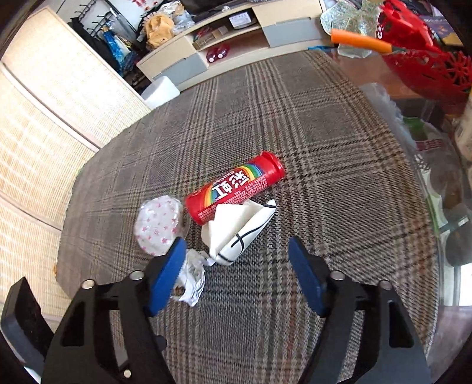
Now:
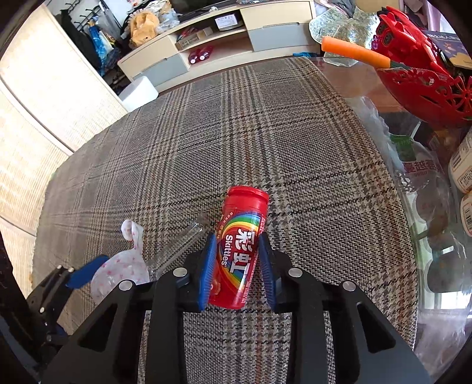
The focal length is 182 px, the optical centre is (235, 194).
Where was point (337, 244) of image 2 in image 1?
[358, 197]
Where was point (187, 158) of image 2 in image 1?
[222, 137]
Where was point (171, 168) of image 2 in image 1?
[208, 146]
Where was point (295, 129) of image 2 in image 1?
[314, 109]
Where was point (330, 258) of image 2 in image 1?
[352, 209]
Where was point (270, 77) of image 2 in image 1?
[289, 68]
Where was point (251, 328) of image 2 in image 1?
[286, 277]
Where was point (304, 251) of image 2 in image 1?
[329, 204]
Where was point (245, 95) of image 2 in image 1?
[269, 84]
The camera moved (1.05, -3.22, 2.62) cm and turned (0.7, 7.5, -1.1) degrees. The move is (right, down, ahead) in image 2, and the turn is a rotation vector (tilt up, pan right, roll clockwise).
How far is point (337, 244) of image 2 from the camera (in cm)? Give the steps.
Same point in image 1: (358, 197)
Lens distortion: too large to triangulate
Estimated depth ~ 12.2 cm
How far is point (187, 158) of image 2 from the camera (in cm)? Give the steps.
Same point in image 1: (222, 137)
Lens distortion: small
Corrected for the turn = (222, 137) rotated by (-0.7, -7.5, 1.1) degrees = (199, 138)
Disparity in y = 138 - 158 = -20 px
Pixels from centre = 138 - 194 = -56 px
Depth = (focal length * move down - pixels from centre * move ahead) / disparity = (182 * (-3.22) - (-56) * 2.62) / (-20) = (-586.04 - (-146.72)) / (-20) = -439.32 / (-20) = 22.0 cm
